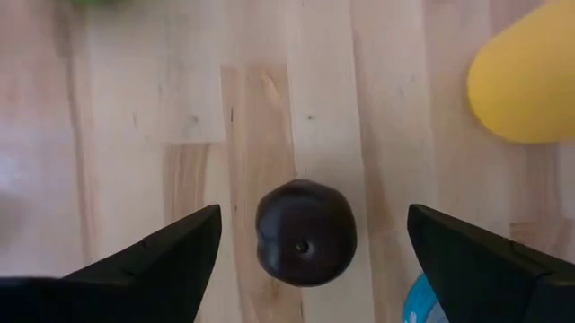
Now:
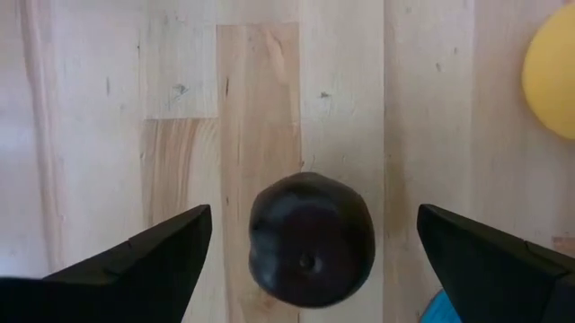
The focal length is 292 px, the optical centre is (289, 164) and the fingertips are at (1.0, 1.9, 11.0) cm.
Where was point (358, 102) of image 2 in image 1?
[338, 122]
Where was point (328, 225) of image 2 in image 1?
[317, 217]
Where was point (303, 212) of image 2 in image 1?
[298, 209]
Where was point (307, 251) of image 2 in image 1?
[302, 237]
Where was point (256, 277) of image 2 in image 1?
[263, 264]
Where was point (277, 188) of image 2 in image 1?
[276, 193]
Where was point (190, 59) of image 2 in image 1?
[200, 95]
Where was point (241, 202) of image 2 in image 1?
[247, 208]
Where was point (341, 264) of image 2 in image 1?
[329, 246]
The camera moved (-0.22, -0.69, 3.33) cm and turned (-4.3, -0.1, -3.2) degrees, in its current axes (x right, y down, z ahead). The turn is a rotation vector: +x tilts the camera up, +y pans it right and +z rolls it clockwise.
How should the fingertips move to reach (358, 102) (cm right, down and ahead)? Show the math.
In image 1: (338, 122)
Lens distortion: small, but the point shifts too little to triangulate reliably
Depth: about 15.0 cm
Right of the camera = (x - centre x) * depth / focal length = (358 - 289) * 15.0 / 292 = 3.5 cm
Down from the camera = (y - centre y) * depth / focal length = (102 - 164) * 15.0 / 292 = -3.2 cm
From the fingertips = (right, down, depth) - fingertips = (3.5, -3.2, 15.0) - (1.0, 1.9, 11.0) = (2.5, -5.1, 4.0) cm
Between the fingers? no
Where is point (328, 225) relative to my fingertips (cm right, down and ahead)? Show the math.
In image 1: (317, 217)
Lens distortion: small
With the camera's turn undone = (317, 217) rotated by (4.3, 0.1, 3.2) degrees = (315, 196)
Disparity in y = 196 - 225 = -29 px
Pixels from centre = 196 - 164 = 32 px
Depth = (focal length * move down - pixels from centre * move ahead) / disparity = (292 * (-0.69) - 32 * 3.33) / (-29) = (-201.48 - 106.56) / (-29) = -308.04 / (-29) = 10.6 cm
Right of the camera = (x - centre x) * depth / focal length = (328 - 289) * 10.6 / 292 = 1.4 cm
Down from the camera = (y - centre y) * depth / focal length = (225 - 164) * 10.6 / 292 = 2.2 cm
From the fingertips = (right, down, depth) - fingertips = (1.4, 2.2, 10.6) - (1.0, 1.9, 11.0) = (0.4, 0.3, -0.4) cm
Between the fingers? yes
